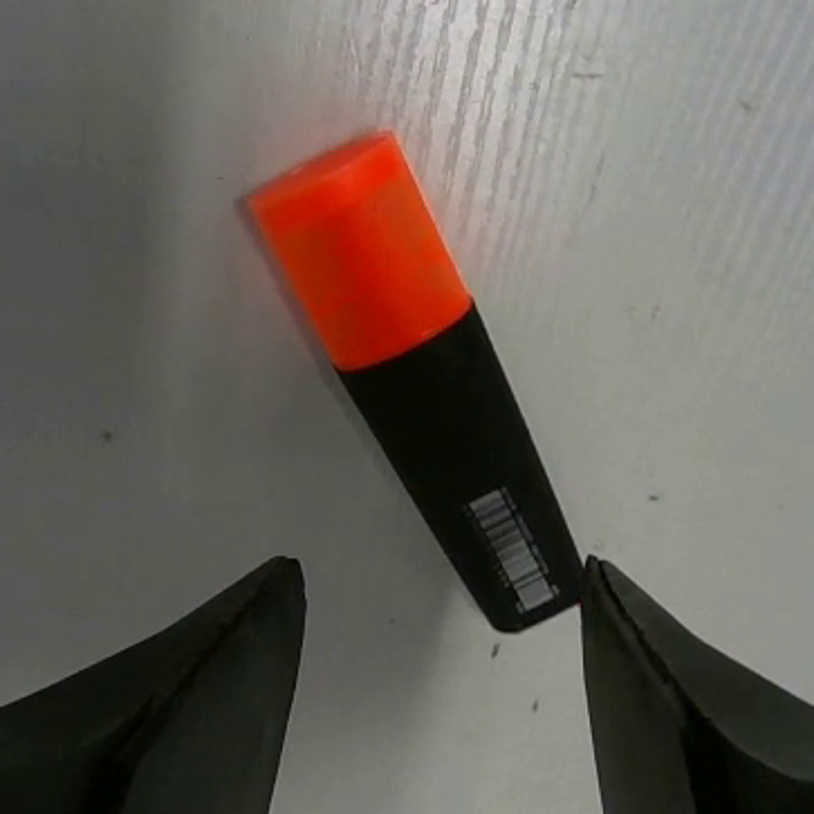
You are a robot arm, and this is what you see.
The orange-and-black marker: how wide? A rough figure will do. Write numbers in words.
Twenty-six millimetres.

